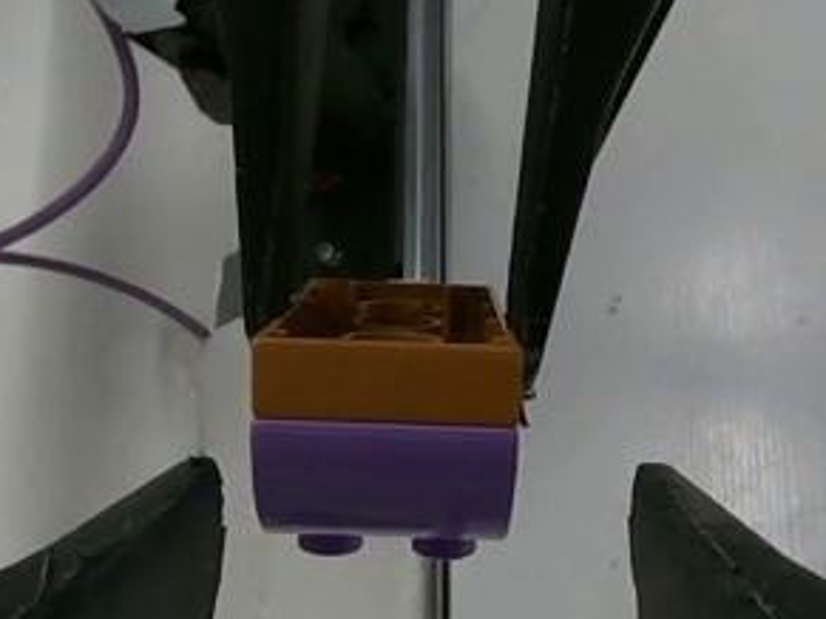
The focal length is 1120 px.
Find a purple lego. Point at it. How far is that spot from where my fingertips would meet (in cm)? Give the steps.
Where the fingertips would meet: pixel (422, 485), depth ≈ 14.9 cm
Purple lego: pixel (330, 481), depth ≈ 13.4 cm
Forward = object depth - fingertip depth = 13.4 - 14.9 = -1.5 cm
Right of the fingertips ≈ -1.0 cm
Down from the fingertips ≈ -0.2 cm
Total distance = √(forward² + right² + down²) = √((-1.5)² + (-1.0)² + (-0.2)²) = 1.8 cm
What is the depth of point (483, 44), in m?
0.588
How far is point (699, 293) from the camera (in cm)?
48.0
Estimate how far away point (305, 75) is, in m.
0.143
